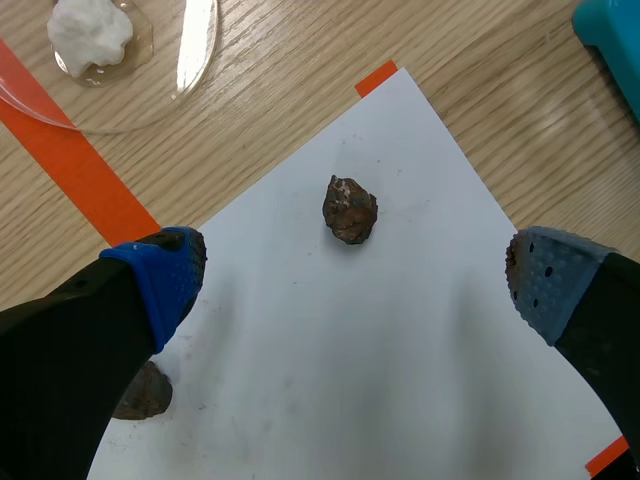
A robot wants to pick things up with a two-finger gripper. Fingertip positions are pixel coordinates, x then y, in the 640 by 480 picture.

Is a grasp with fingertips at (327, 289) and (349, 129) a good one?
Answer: Yes

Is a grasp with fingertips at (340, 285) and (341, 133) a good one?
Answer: Yes

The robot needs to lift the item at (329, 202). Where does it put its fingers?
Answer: [[343, 270], [347, 148]]

